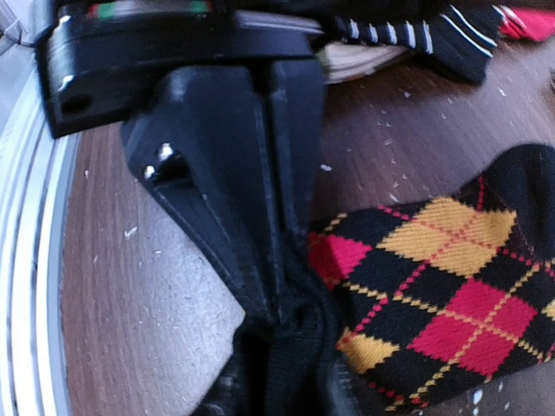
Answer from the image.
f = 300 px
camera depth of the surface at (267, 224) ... 0.078 metres
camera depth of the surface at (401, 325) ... 0.091 metres
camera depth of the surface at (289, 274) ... 0.085 metres
